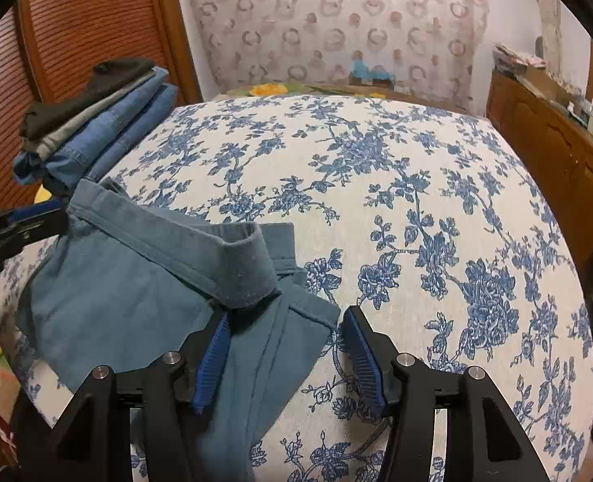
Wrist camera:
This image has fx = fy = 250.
lens-to-point at (129, 207) distance (mm) = 145
closer to camera (the point at (320, 377) vs the point at (148, 71)) = point at (320, 377)
the point at (99, 175) z-depth (mm) = 254
the point at (128, 241) depth (from camera) (mm) = 142
the point at (306, 310) depth value (mm) = 123
the point at (154, 86) depth (mm) = 308
